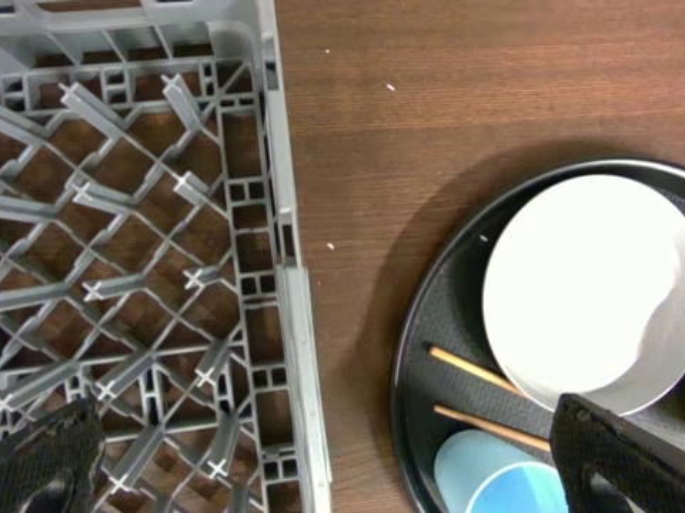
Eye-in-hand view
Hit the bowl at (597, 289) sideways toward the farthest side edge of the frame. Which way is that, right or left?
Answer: left
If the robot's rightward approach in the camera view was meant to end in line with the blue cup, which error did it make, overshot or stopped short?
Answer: stopped short
